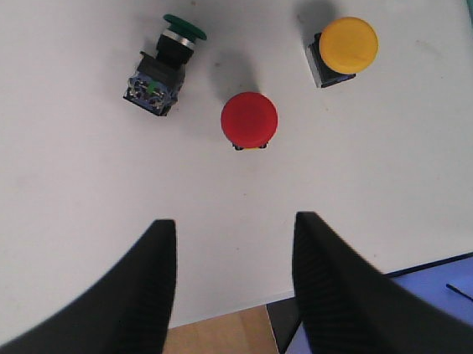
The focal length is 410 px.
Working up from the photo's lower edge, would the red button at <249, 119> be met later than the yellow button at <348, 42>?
No
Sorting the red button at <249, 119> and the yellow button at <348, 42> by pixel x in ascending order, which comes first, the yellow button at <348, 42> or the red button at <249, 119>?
The red button
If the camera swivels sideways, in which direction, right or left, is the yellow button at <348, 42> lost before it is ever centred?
Left
